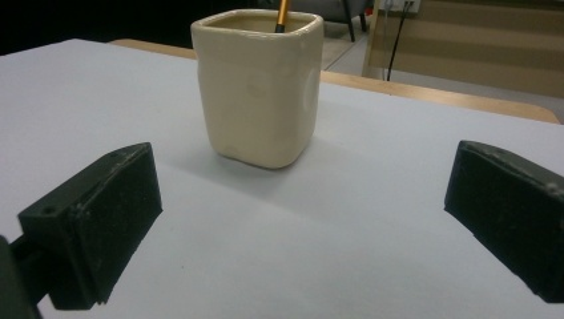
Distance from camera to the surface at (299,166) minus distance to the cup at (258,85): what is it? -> 54 mm.
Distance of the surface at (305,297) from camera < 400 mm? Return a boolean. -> True
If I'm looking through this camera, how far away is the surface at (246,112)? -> 210 mm.
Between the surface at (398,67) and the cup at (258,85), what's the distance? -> 1440 mm.
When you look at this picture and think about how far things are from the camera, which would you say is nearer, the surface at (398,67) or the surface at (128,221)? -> The surface at (128,221).
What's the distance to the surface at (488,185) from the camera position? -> 68 mm.
